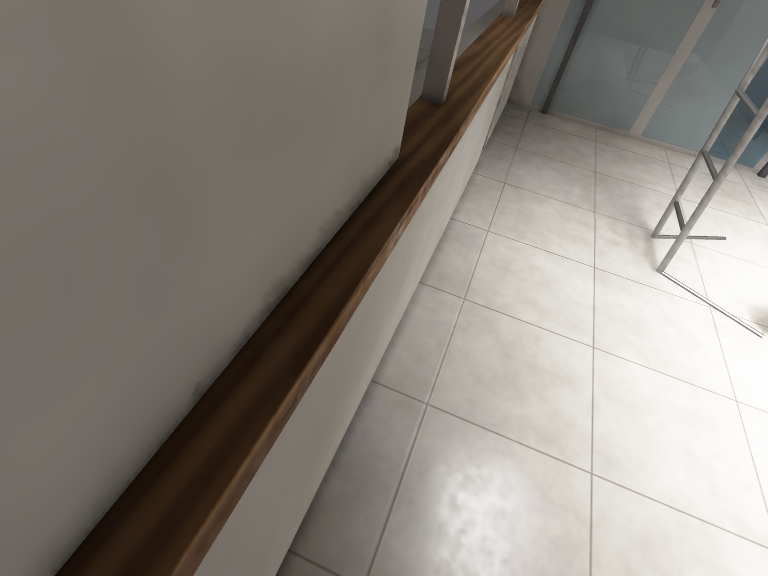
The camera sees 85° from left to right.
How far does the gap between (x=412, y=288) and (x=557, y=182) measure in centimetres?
170.6

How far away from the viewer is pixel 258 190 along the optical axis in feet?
1.08

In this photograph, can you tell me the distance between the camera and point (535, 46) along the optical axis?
350.8 cm

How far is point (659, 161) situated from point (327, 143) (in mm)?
3887

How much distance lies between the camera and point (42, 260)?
183mm

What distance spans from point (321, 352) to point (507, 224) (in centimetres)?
219.2

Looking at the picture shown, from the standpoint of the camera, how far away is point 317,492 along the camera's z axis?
1.26m

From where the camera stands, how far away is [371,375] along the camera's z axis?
1.52 metres

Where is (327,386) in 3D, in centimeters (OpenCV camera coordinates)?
(-11.6, 20.2, 85.5)

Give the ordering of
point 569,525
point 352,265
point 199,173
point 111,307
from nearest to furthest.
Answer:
point 111,307
point 199,173
point 352,265
point 569,525

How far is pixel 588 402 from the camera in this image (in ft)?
5.38

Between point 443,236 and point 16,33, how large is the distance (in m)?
2.17

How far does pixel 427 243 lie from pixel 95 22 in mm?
1572

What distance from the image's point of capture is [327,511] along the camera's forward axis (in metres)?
1.23

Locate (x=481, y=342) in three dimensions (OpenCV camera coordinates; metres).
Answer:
(0.414, 0.231, 1.774)

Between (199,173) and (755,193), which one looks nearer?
(199,173)

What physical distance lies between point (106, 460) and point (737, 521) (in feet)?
6.17

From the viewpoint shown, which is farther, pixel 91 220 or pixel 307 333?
pixel 307 333

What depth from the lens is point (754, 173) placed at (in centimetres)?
353.8

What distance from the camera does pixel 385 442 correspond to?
4.602 feet

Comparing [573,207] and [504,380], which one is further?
[573,207]

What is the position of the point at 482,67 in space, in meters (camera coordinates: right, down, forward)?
(0.272, -0.610, 1.155)

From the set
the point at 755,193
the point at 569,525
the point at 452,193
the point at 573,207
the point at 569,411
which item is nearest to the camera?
the point at 569,525
